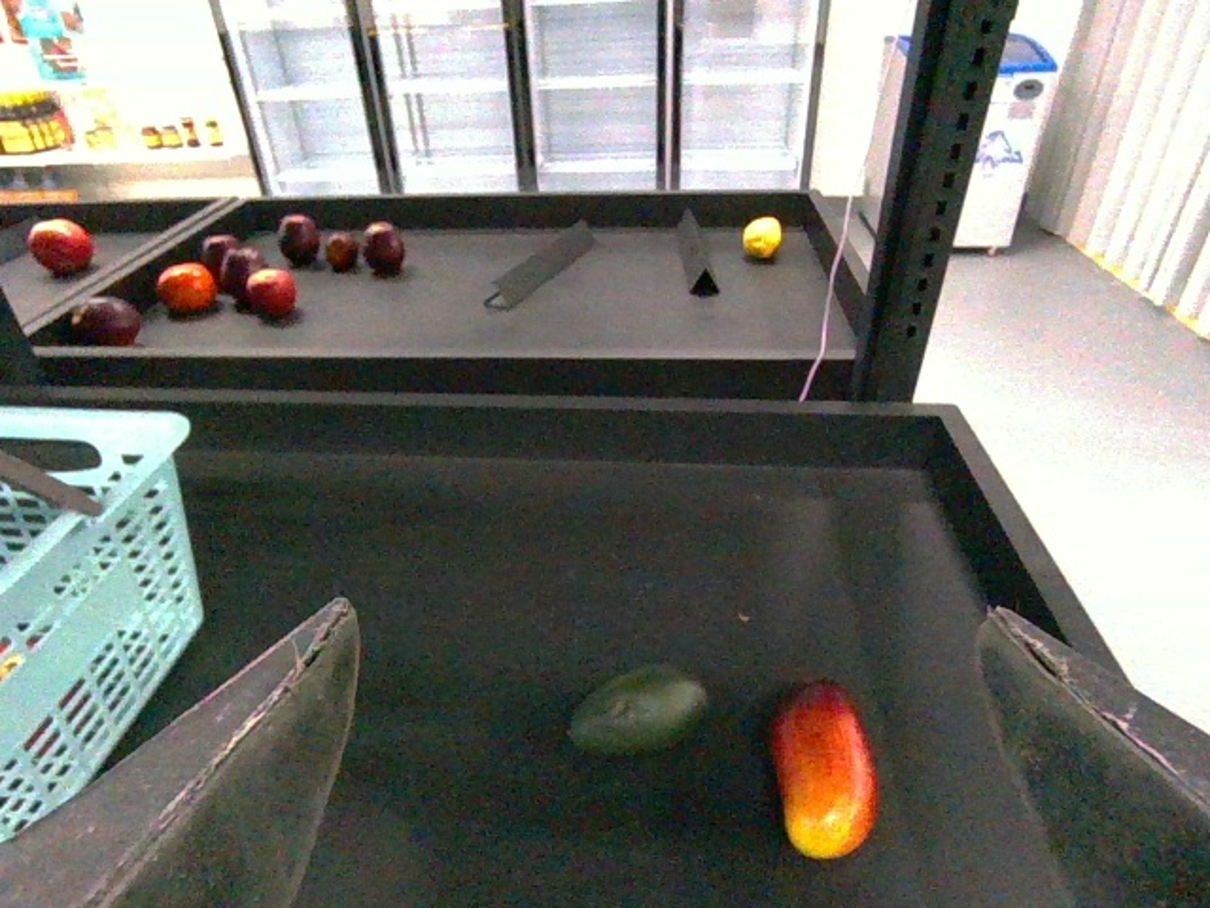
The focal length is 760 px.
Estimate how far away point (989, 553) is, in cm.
65.2
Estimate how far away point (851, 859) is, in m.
0.46
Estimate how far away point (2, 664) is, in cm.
42.0
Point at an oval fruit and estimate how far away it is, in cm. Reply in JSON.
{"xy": [825, 768], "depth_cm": 45.8}
